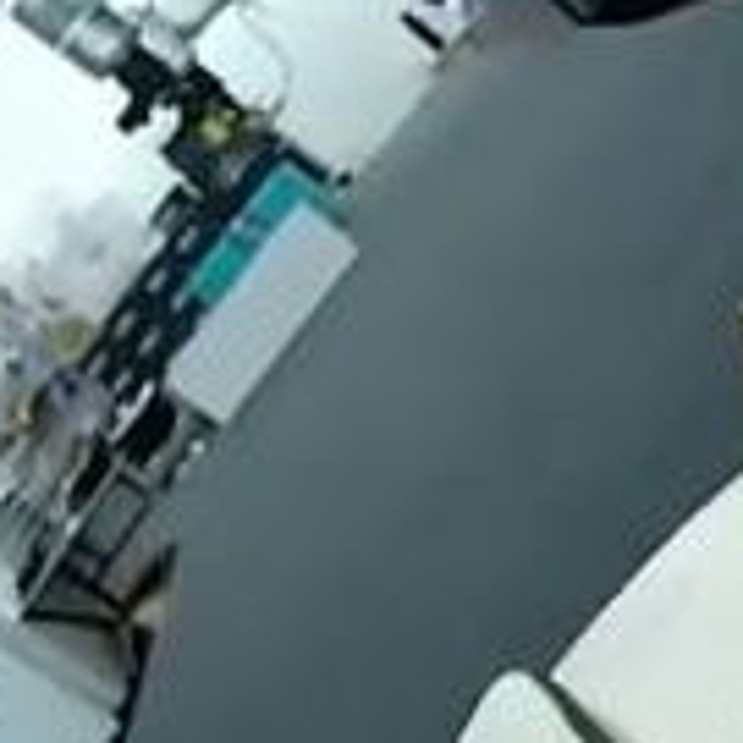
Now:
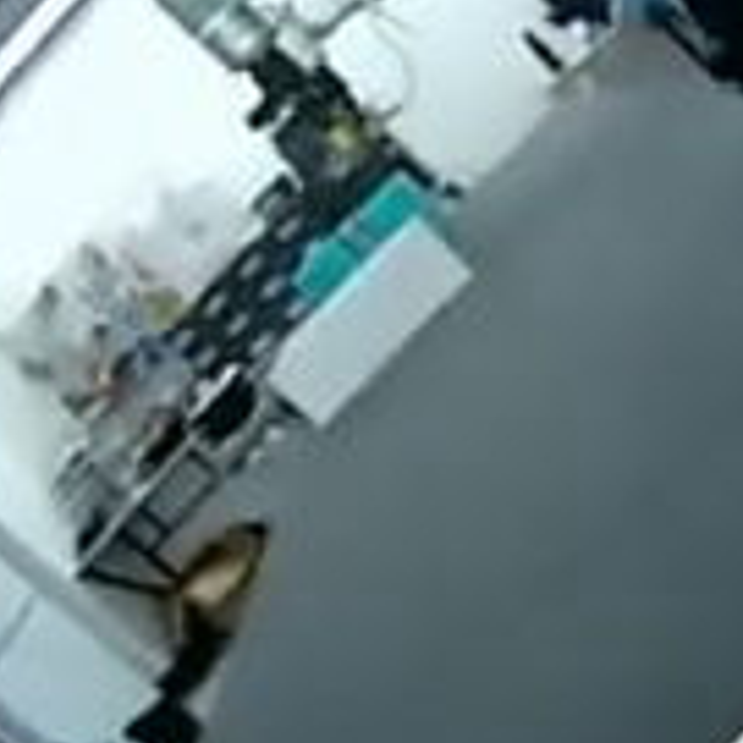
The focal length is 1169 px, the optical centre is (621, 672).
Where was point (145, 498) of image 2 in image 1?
[80, 529]
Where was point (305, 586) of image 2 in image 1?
[216, 579]
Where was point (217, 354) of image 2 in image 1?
[132, 375]
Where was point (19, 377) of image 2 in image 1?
out of view
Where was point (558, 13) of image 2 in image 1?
out of view
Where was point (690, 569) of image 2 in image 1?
[568, 486]
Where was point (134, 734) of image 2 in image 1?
out of view
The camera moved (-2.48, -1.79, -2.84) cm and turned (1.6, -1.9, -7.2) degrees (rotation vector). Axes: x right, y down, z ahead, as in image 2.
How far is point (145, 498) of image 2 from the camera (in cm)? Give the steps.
Same point in image 1: (80, 529)
Lens distortion: too large to triangulate
Estimated depth ≈ 540.4 cm
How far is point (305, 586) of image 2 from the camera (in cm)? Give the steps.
Same point in image 1: (216, 579)
Lens distortion: too large to triangulate
Estimated depth ≈ 97.0 cm
